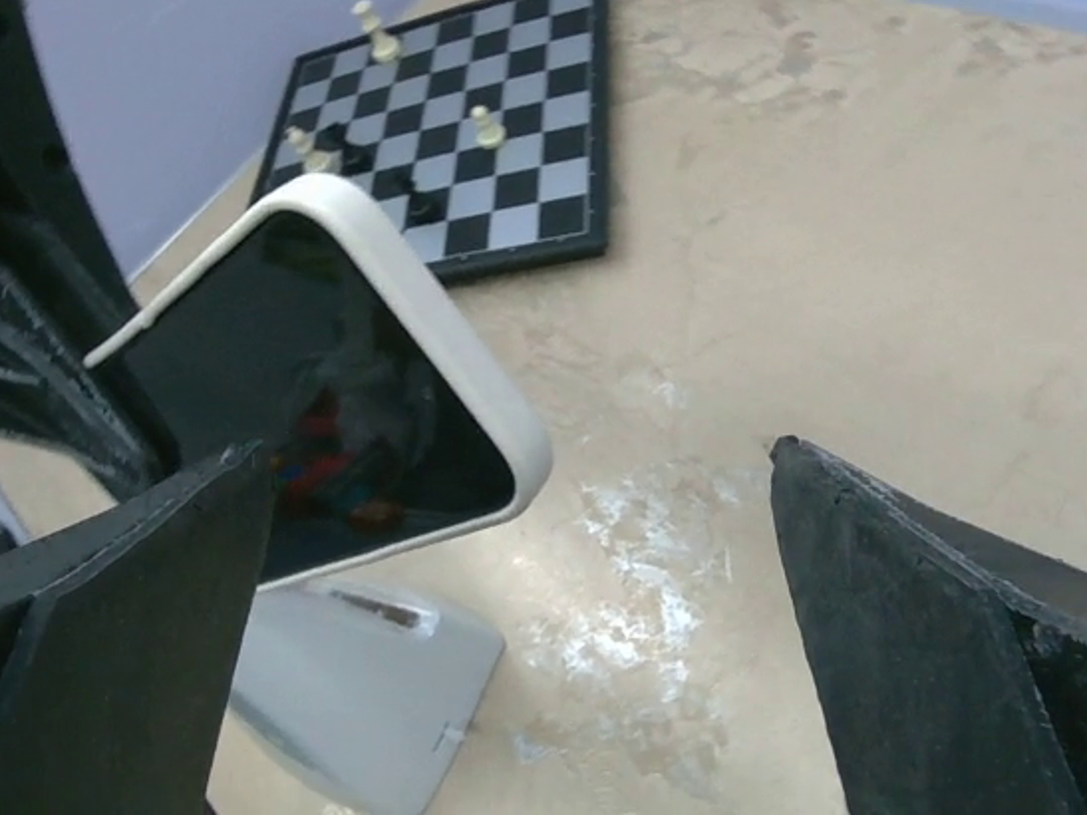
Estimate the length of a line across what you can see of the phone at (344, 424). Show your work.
Real span ≈ 7.6 cm
Edges: (205, 250), (436, 539)
Apparent span = √((436 − 205)² + (539 − 250)²) = 370 px
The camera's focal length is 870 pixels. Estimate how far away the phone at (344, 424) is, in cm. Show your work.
Depth = focal length × real span / apparent span = 870 × 7.6 / 370 = 17.9 cm
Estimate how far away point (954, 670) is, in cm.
8.4
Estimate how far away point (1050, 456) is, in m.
0.425
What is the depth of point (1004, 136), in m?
0.534
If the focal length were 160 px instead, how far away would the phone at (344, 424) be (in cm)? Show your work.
Depth = focal length × real span / apparent span = 160 × 7.6 / 370 = 3.3 cm
